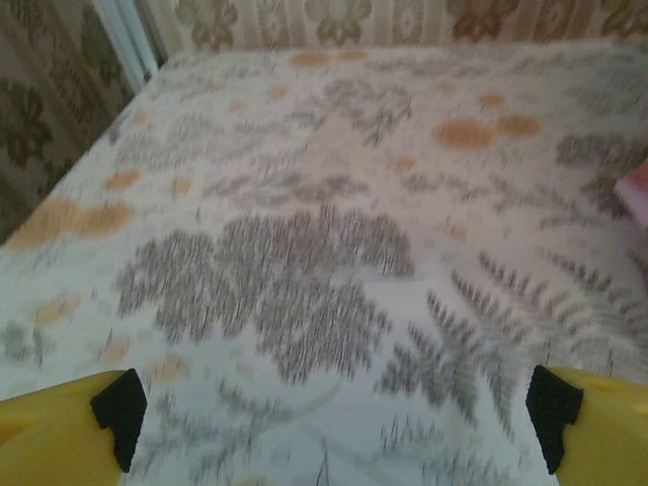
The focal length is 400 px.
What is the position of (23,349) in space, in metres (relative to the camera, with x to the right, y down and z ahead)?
(-0.143, 0.050, 0.184)

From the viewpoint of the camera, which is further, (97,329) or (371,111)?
(371,111)

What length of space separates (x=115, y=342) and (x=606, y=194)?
273 millimetres

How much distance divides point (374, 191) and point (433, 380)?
0.119m

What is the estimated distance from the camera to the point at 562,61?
337mm

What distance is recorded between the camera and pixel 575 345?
6.49 inches

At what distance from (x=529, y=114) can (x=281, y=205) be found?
7.61 inches

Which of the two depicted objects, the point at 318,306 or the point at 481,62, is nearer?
the point at 318,306

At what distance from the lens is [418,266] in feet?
0.654

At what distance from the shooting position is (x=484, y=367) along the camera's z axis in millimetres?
162

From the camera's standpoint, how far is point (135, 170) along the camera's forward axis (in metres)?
0.275

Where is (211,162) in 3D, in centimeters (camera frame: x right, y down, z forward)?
(-8.1, -5.6, 27.4)

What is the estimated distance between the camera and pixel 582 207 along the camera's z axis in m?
0.219

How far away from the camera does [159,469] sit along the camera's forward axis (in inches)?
5.70

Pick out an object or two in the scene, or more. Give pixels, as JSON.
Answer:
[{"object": "bag", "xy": [638, 192]}]

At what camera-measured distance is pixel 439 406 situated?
6.01 inches

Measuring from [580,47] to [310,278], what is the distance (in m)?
0.343
